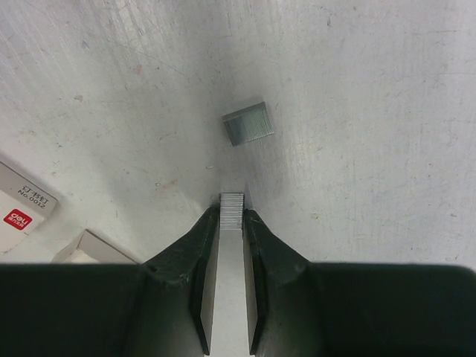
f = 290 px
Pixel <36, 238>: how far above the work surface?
0.0cm.

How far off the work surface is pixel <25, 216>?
1.6cm.

